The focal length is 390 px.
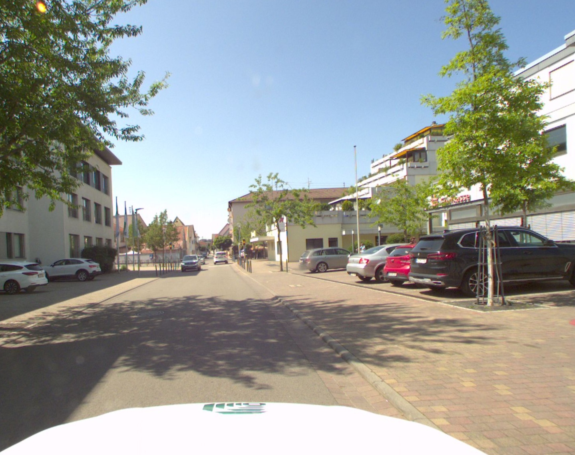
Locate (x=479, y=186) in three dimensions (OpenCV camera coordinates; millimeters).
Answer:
(4063, -848, 9264)

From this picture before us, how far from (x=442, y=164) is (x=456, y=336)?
4.26 metres

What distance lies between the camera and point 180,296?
12622mm

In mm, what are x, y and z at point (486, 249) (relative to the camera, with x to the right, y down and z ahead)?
(4355, 509, 9482)

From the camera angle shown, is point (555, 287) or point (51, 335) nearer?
point (51, 335)

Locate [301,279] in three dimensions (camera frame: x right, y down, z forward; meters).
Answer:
(0.53, 2.43, 18.48)

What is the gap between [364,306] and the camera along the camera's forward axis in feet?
31.7

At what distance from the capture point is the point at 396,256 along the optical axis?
44.1 ft

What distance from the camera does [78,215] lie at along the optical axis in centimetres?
2944

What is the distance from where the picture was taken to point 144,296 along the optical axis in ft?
43.0

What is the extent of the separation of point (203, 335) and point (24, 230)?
82.9 feet

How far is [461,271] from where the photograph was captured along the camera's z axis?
417 inches

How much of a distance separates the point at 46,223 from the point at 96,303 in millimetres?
18147

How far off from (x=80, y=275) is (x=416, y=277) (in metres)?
21.3

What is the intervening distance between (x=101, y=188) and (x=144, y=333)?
3386 centimetres

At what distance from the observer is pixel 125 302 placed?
1175cm

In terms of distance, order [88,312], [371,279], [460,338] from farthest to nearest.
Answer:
[371,279] > [88,312] > [460,338]

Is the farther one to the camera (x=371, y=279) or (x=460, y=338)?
(x=371, y=279)

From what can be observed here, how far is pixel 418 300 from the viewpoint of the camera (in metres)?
10.1

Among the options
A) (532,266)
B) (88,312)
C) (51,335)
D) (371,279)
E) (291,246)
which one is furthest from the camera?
(291,246)

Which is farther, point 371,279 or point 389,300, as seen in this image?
point 371,279

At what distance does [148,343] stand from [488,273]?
8.75 meters

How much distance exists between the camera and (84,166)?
1103 cm
